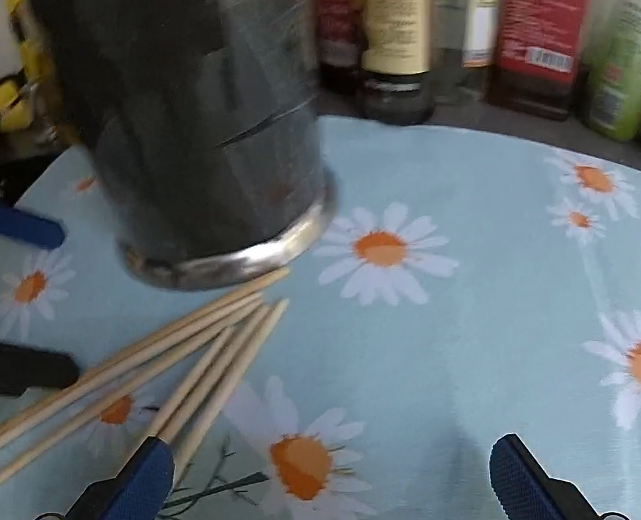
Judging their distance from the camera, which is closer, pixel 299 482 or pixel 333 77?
pixel 299 482

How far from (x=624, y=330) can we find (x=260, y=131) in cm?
17.3

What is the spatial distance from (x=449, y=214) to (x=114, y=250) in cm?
17.3

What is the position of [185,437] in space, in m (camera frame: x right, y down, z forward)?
(-0.047, 0.059, 0.125)

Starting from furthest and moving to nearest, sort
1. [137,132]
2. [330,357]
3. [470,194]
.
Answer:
[470,194], [330,357], [137,132]

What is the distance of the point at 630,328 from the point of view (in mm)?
144

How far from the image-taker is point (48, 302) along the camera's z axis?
174mm

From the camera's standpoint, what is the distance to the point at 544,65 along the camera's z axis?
0.244 meters

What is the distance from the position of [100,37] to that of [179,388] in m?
0.123

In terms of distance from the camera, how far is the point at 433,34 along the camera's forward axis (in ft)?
0.722

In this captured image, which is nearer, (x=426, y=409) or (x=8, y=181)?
(x=426, y=409)

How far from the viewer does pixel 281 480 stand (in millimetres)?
115

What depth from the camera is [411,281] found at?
0.167 m

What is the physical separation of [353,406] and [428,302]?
5.4 cm

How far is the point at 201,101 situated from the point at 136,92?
2.2cm

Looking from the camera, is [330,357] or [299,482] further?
[330,357]

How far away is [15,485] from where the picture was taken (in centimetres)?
11.0

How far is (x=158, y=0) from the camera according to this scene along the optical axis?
0.092 metres

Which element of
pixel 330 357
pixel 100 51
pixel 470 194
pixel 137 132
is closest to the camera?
pixel 100 51

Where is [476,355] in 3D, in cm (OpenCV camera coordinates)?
(5.8, 3.4, 14.1)

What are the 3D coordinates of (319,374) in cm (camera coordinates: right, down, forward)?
(0.0, 4.0, 14.1)

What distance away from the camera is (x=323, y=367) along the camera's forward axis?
0.468 ft

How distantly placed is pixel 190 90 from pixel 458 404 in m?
0.136
